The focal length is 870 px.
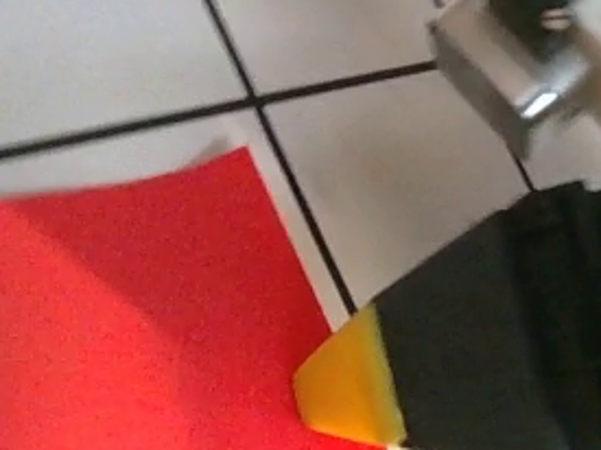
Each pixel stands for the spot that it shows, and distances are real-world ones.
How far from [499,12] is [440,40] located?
0.062 ft

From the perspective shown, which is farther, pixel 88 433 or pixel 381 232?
pixel 381 232

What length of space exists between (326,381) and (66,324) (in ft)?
0.215

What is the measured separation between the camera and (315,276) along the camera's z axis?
0.836 feet

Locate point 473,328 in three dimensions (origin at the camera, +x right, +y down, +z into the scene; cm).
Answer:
(3.9, 2.3, 19.3)

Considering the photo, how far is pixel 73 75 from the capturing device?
239 millimetres

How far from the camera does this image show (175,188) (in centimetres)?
24.2

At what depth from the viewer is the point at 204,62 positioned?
0.264 m

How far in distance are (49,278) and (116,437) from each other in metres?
0.043

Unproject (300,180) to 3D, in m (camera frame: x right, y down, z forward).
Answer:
(0.000, -0.014, 0.265)

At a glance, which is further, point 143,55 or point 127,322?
point 143,55

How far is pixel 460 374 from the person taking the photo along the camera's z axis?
7.59 inches

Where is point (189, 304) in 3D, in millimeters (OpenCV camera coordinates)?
(-30, 21, 230)

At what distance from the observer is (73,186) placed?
0.743ft

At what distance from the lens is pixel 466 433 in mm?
190

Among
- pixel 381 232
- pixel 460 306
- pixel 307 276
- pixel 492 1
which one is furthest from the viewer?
pixel 381 232

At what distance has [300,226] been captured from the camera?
0.259m

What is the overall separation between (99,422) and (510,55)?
134mm

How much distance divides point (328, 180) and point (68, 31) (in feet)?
0.289

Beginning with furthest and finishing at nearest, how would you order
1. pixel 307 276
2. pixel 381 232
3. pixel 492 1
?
1. pixel 381 232
2. pixel 307 276
3. pixel 492 1

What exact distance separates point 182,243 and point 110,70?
2.12 inches

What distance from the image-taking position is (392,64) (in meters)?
0.305

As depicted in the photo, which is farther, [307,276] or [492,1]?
[307,276]
